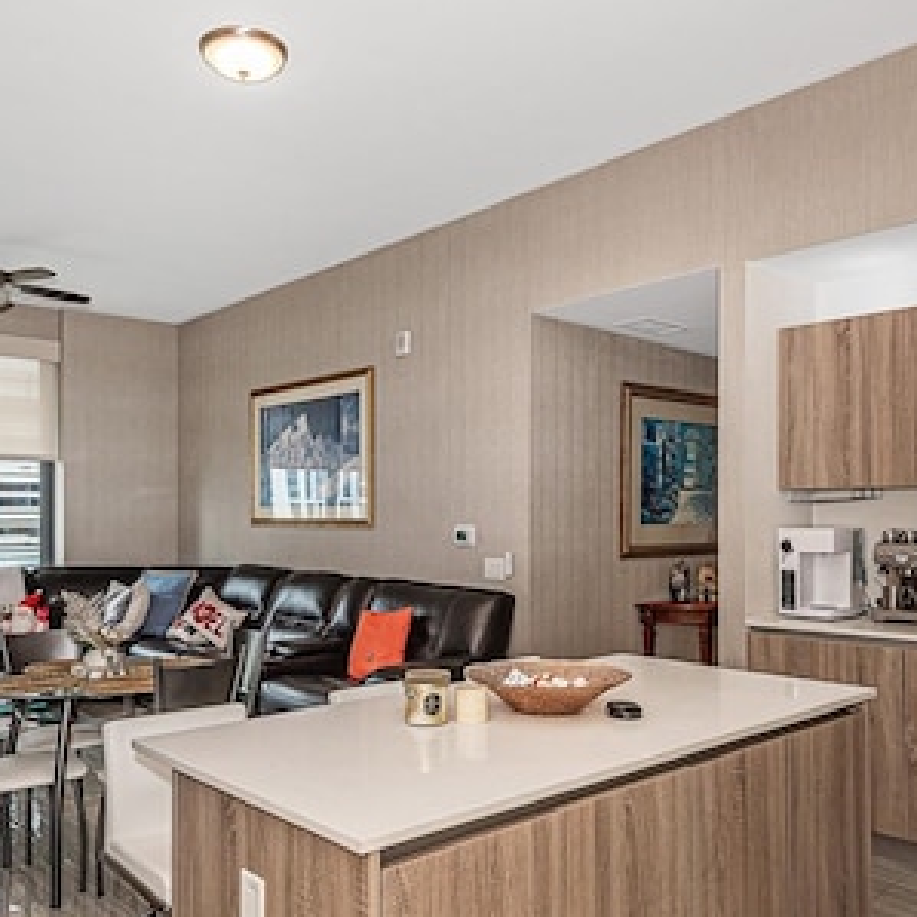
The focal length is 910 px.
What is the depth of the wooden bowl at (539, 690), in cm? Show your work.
Edges: (467, 676), (630, 676)
Actual size ≈ 38.1 cm
Size in pixels = 630 - 467 = 163 px
Depth = focal length * actual size / size in pixels = 910 * 38.1 / 163 = 212.7 cm
